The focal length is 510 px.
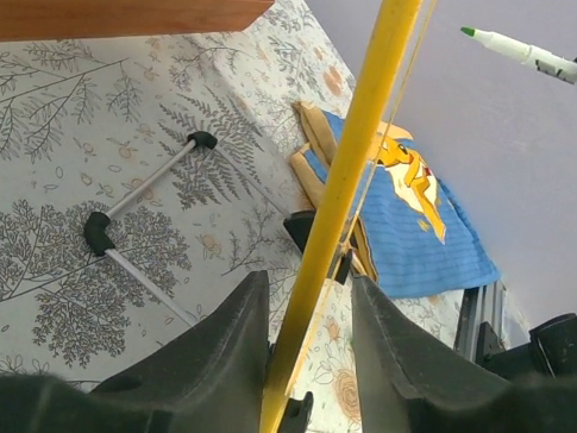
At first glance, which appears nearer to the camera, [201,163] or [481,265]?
[201,163]

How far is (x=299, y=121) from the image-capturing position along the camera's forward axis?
0.56 m

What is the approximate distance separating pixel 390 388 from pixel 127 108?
32.7 cm

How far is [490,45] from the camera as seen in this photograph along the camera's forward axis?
0.24 m

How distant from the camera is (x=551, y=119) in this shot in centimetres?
77.4

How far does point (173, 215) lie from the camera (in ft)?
1.11

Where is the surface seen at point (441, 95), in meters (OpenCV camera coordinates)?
(0.251, -0.197, 0.822)

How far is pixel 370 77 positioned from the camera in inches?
3.81

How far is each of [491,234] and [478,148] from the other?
6.17 inches

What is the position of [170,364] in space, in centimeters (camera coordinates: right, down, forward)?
(-1.9, 2.4, 8.3)

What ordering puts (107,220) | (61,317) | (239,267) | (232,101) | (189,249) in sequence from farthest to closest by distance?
(232,101) > (239,267) > (189,249) > (107,220) > (61,317)

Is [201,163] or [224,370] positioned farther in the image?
[201,163]

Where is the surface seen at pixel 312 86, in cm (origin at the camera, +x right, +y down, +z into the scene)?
(3.1, -16.3, 64.0)

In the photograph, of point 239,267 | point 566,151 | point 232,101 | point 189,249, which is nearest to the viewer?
point 189,249

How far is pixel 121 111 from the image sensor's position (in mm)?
352

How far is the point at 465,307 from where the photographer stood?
0.69m

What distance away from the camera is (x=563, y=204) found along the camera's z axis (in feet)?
2.66

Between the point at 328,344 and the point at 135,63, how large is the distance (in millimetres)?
260

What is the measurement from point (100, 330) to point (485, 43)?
0.24 m

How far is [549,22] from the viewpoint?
730 millimetres

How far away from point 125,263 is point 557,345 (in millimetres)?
476

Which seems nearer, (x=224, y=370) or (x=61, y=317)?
(x=224, y=370)

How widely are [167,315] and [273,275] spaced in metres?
0.11
